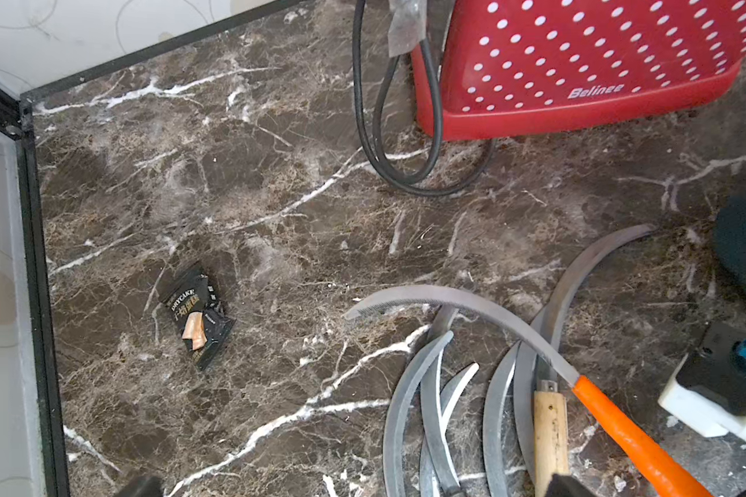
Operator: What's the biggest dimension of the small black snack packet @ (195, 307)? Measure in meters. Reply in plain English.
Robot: It comes to about 0.076 meters.
